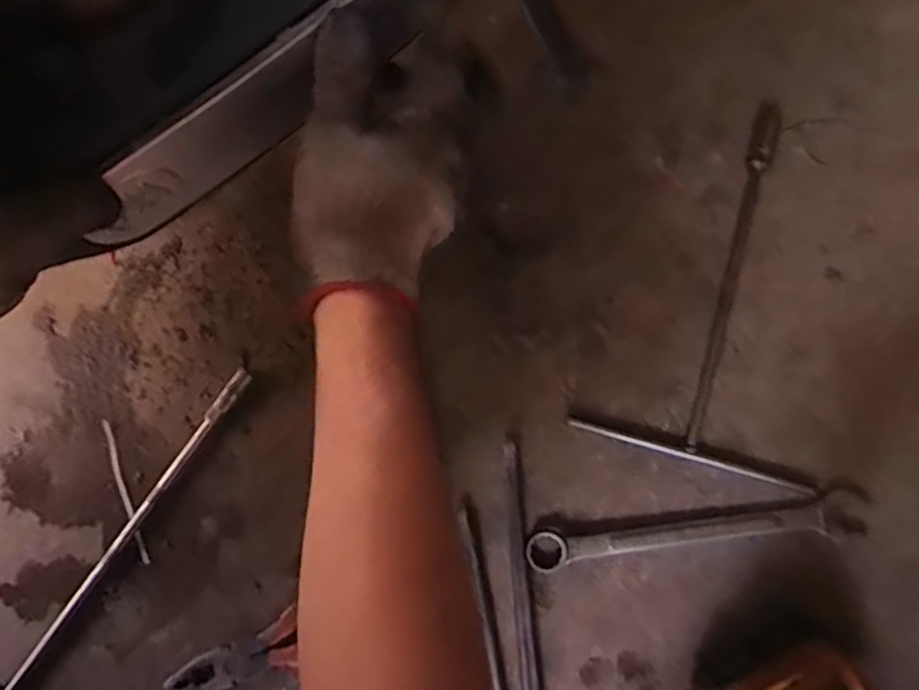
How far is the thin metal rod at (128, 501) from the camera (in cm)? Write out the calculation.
Edges: (103, 419), (145, 564)
Actual size across the view ≈ 11.9 cm
Size in pixels = sqrt((145 - 103)^2 + (564 - 419)^2) = 151 px
Focal length ≈ 660 px
Depth = focal length * actual size / size in pixels = 660 * 11.9 / 151 = 52.0 cm
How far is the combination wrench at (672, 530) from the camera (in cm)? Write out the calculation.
Edges: (522, 548), (838, 507)
Actual size across the view ≈ 24.3 cm
Size in pixels = sqrt((838 - 522)^2 + (548 - 507)^2) = 319 px
Depth = focal length * actual size / size in pixels = 660 * 24.3 / 319 = 50.3 cm
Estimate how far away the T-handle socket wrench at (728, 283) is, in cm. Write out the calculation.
Edges: (770, 100), (810, 498)
Actual size across the view ≈ 32.5 cm
Size in pixels = sqrt((810 - 770)^2 + (498 - 100)^2) = 400 px
Depth = focal length * actual size / size in pixels = 660 * 32.5 / 400 = 53.6 cm
